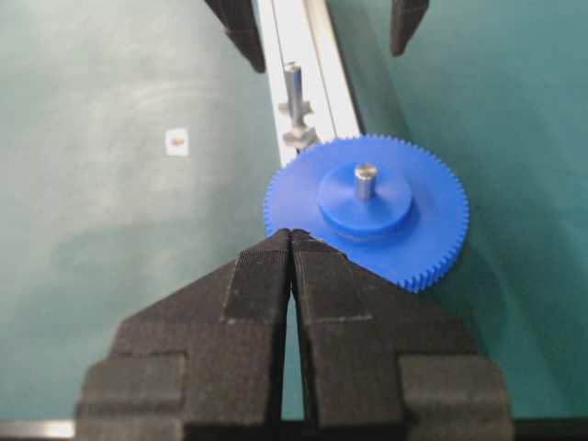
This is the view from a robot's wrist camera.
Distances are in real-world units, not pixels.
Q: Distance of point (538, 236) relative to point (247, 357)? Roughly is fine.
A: 347 millimetres
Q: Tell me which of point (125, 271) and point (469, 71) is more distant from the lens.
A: Point (469, 71)
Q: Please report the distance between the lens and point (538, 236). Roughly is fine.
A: 389 millimetres
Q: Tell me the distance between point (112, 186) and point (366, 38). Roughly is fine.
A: 261 millimetres
